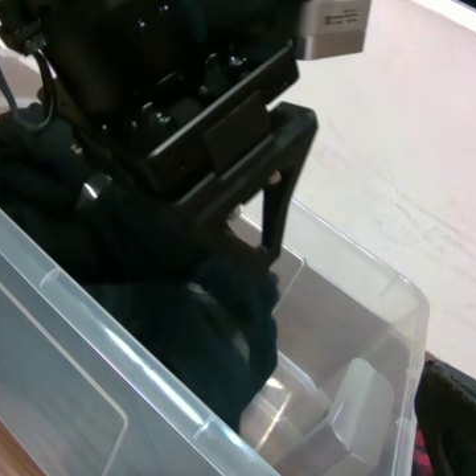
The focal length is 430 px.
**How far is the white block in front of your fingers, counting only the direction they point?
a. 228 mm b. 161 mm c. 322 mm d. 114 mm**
d

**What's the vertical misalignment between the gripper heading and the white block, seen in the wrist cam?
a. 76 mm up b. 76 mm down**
a

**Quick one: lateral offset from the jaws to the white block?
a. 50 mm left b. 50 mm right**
b

